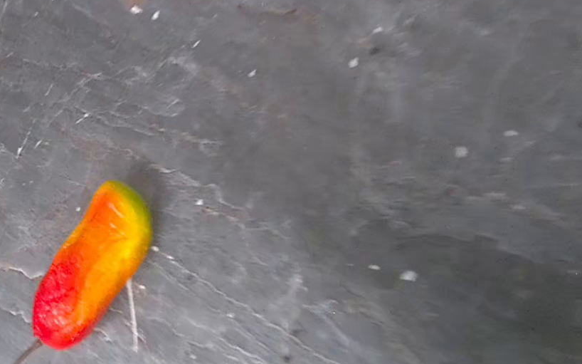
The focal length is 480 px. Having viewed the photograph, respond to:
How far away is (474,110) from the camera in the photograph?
0.29 metres

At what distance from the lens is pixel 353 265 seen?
264 mm

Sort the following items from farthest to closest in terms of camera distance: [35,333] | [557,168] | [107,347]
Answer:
[557,168] > [107,347] > [35,333]

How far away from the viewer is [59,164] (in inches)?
10.31

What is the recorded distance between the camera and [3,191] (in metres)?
0.25

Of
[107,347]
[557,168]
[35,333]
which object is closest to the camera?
[35,333]

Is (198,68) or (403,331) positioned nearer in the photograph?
(403,331)

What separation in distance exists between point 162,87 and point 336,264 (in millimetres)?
138

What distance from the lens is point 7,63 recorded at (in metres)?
0.28

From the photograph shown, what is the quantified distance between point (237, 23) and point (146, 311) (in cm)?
17.0

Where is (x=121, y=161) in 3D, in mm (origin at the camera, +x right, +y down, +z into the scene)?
(-100, -11, 266)

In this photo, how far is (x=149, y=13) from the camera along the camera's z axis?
293 millimetres

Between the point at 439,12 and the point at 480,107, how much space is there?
59 millimetres

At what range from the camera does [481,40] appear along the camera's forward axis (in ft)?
1.01

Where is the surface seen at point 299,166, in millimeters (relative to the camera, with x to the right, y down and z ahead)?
(1, -8, 276)

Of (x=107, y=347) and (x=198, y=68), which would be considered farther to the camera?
(x=198, y=68)

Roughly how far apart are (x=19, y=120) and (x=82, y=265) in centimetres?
11.2

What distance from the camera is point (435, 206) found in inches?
10.94

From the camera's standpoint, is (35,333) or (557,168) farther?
(557,168)

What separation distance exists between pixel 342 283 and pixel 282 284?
30mm

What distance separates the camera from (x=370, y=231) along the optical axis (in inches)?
10.64

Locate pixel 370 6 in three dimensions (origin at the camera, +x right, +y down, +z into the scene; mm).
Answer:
(43, -99, 307)

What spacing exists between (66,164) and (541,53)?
27.7 cm
